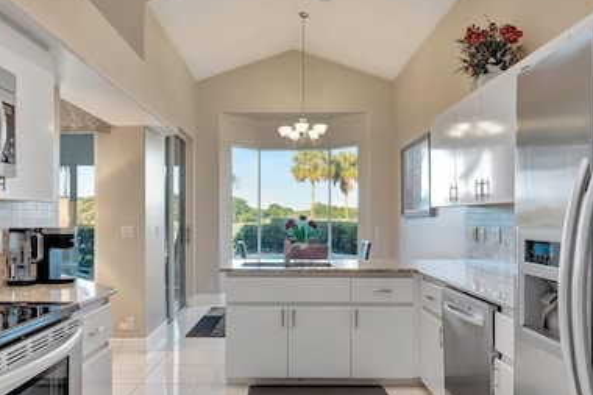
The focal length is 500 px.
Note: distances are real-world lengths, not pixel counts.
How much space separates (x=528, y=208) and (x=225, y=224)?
19.7 ft

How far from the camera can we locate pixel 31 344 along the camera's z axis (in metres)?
1.64

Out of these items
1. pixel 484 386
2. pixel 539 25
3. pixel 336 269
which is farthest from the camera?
pixel 336 269

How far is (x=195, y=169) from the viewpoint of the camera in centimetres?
726

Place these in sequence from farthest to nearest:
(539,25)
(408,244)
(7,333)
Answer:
(408,244), (539,25), (7,333)

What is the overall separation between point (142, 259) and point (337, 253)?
13.1ft

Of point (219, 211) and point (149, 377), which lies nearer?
point (149, 377)

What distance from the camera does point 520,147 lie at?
1.75 metres

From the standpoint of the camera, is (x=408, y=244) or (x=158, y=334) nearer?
(x=158, y=334)

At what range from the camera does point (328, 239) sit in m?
8.33

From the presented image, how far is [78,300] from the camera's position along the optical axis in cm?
211

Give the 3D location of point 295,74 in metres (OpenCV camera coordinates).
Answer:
(-0.02, -1.77, 7.34)

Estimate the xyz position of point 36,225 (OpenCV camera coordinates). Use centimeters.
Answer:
(-163, 18, 311)

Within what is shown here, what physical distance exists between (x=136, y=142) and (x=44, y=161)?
2443mm

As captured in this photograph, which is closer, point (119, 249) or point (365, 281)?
point (365, 281)

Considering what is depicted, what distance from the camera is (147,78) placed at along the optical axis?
4507mm

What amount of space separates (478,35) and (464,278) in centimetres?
155

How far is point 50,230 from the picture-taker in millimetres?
2863

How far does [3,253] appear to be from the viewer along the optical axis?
9.10 ft

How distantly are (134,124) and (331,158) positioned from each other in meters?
4.12

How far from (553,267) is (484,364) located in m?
1.08

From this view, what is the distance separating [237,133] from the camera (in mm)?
7803

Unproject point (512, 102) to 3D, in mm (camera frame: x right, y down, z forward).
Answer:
(1134, -496, 2696)
